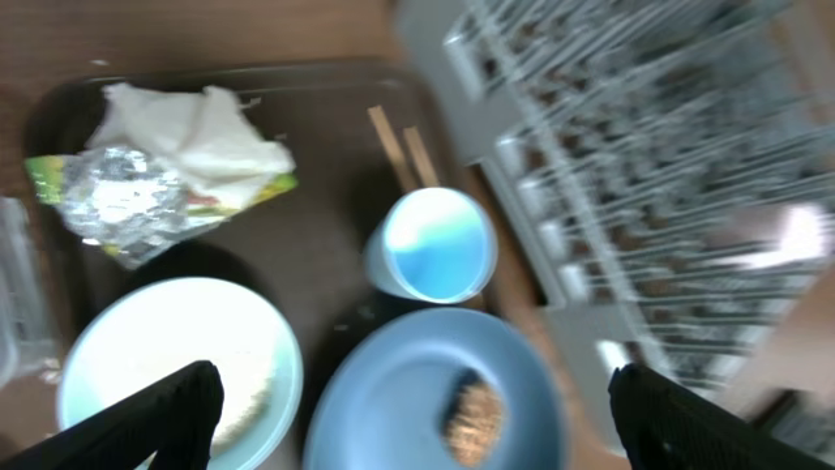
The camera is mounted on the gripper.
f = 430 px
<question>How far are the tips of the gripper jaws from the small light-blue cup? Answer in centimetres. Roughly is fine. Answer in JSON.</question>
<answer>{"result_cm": 24}</answer>
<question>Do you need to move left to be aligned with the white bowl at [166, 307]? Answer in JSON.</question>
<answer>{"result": true}</answer>
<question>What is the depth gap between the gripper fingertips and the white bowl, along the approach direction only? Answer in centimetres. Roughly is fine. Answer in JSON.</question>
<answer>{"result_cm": 14}</answer>
